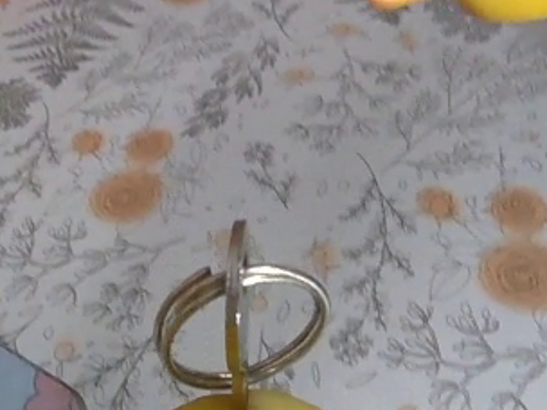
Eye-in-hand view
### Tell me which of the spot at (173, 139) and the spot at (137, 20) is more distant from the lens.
spot at (137, 20)

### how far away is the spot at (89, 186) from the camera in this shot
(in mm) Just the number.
383

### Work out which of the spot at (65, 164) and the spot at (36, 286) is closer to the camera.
spot at (36, 286)

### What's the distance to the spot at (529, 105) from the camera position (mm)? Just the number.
406

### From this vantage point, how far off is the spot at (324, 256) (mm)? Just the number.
340

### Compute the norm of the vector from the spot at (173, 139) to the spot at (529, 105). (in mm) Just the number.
205

